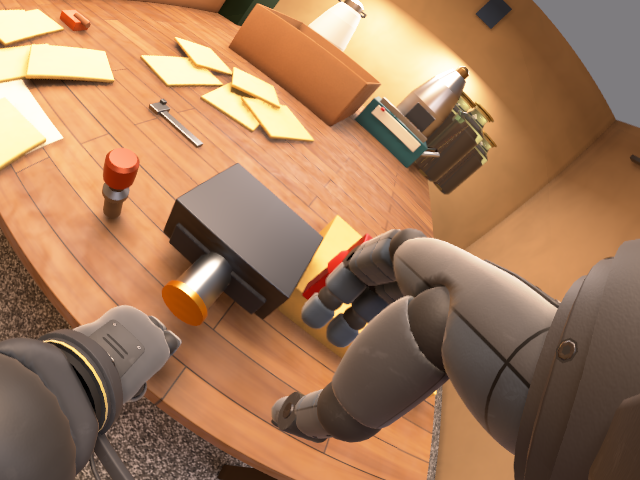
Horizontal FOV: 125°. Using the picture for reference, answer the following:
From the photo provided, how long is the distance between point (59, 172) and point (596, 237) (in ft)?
8.052

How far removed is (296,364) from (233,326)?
10.0cm

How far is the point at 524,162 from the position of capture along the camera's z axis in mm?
2166

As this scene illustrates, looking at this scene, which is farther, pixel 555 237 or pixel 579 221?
pixel 555 237

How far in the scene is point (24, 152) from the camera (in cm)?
24.6

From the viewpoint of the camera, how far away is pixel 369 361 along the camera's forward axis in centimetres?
7.1

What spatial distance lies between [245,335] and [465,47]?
2.631 m

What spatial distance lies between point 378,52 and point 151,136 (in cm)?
232.9

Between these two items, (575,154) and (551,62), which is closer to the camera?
(551,62)

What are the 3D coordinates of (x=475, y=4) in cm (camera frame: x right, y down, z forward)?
(128.2, -194.1, 162.5)

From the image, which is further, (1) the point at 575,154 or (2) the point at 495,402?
(1) the point at 575,154

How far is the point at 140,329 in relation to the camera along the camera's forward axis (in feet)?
0.606

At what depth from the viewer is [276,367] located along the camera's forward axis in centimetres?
34.9

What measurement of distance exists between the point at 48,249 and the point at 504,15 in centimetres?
292.6

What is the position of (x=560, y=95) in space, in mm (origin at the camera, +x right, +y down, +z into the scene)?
(2109, -1267, 1740)

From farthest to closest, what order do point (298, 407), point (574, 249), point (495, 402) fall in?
point (574, 249) > point (298, 407) > point (495, 402)

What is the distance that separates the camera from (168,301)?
0.263 meters

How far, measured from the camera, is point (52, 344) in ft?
0.319

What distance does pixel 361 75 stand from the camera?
1319mm

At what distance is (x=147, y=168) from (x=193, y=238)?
203 mm

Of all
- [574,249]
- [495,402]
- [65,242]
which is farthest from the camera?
[574,249]

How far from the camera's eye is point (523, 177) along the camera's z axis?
7.330ft

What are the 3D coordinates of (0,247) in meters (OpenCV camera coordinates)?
(-1.171, 0.027, 0.614)
